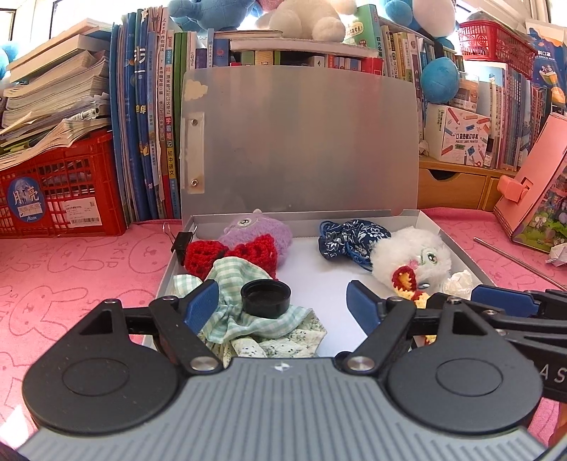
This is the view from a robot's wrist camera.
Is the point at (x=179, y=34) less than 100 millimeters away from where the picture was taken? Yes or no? no
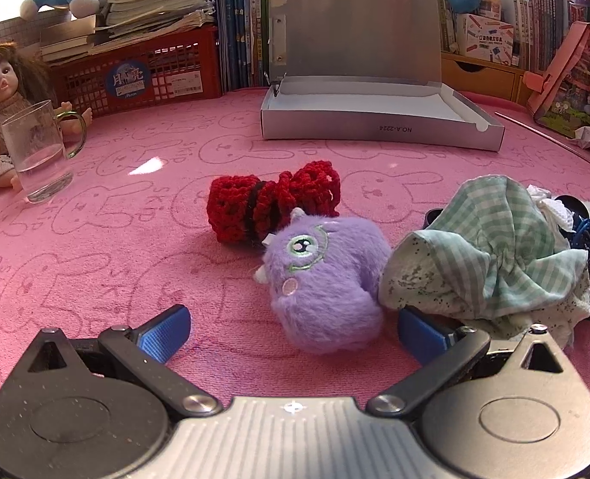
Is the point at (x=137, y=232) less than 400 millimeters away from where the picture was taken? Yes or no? yes
